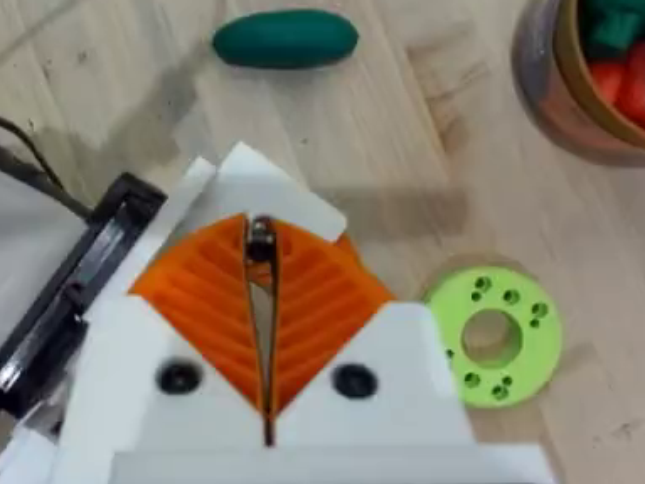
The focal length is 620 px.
Estimate the dark green oblong vegetable near (293, 39)'s real width, not how big it looks in the image. In metres, please. 0.034
What distance is the bucket near (581, 122) from the camera at, in metres? 0.335
How far does the dark green oblong vegetable near (293, 39) extend at its longest, in metres? 0.088
depth of the dark green oblong vegetable near (293, 39)
In metres, please. 0.373
